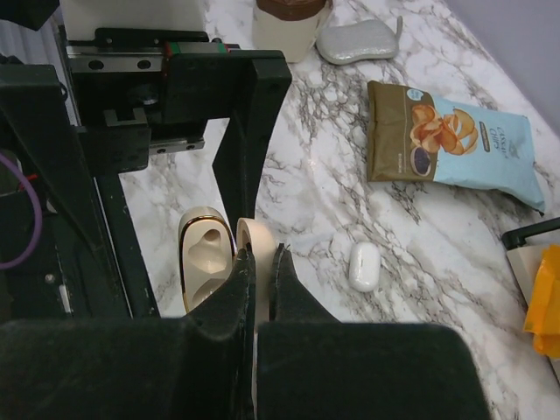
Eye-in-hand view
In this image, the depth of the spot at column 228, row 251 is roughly 15.0 cm.
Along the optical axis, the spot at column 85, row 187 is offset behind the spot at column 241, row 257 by 2.7 cm.
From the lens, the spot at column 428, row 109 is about 53.7 cm away.
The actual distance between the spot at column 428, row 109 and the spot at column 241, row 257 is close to 50.4 cm.
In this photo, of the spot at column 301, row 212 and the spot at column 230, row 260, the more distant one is the spot at column 301, row 212.
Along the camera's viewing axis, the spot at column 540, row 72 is 59.7 cm out.
